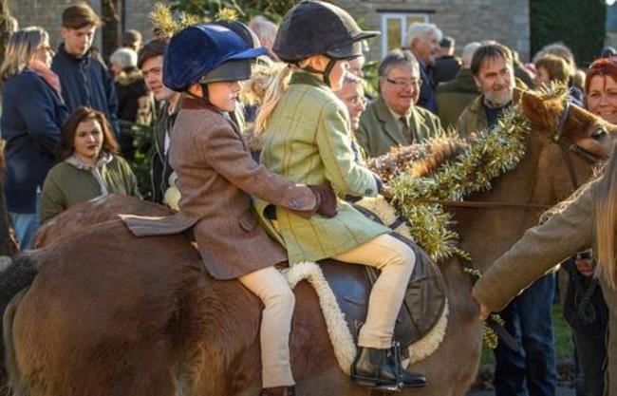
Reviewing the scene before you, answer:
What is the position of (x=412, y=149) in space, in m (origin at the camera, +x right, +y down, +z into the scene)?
(0.59, -0.27, 6.89)

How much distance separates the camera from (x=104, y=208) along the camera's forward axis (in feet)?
22.8

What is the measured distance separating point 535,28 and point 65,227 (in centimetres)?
2553

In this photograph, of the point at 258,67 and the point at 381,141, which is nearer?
the point at 258,67

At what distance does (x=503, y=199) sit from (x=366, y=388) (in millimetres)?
1429

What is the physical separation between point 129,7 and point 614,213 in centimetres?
2381

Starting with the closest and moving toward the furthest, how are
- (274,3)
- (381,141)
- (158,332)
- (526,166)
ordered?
(158,332) < (526,166) < (381,141) < (274,3)

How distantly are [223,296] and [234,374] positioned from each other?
1.22ft

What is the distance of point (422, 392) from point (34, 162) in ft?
17.8

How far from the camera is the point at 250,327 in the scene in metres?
5.84

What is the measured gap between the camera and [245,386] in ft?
19.1

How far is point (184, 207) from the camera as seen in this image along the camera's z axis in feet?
19.6

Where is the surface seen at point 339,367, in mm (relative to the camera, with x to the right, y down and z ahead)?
(152, 837, 6023)

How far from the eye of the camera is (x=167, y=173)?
25.7 ft

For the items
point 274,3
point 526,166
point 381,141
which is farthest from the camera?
point 274,3

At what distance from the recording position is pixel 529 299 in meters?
8.70

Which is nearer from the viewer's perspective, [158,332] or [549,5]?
[158,332]

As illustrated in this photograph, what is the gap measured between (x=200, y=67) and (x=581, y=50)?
26.2 m

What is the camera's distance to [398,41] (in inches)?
1172

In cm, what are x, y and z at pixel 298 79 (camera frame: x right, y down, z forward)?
(-5, -61, 630)

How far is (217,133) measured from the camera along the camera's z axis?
233 inches

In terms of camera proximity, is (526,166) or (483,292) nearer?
(483,292)

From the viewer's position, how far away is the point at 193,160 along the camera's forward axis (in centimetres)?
595
